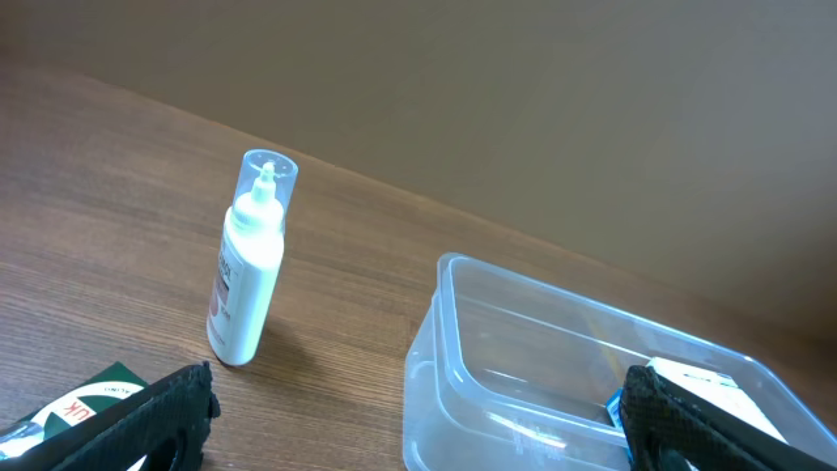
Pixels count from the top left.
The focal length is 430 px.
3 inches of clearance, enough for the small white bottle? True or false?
True
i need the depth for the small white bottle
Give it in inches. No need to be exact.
9
